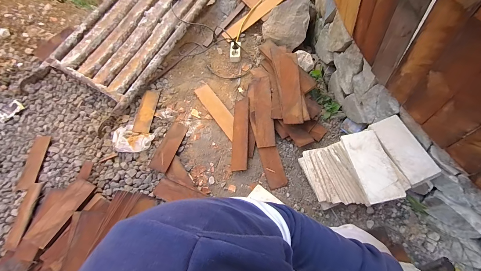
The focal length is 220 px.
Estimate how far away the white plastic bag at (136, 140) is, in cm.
99.2
